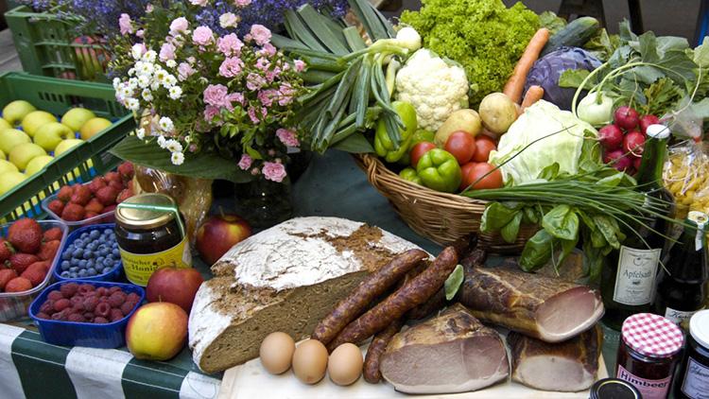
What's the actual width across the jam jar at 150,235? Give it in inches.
about 3.7 in
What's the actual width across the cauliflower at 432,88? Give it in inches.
about 4.6 in
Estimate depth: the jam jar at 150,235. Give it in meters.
about 1.054 m
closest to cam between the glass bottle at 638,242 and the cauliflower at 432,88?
the glass bottle
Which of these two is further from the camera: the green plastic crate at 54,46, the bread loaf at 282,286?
the green plastic crate
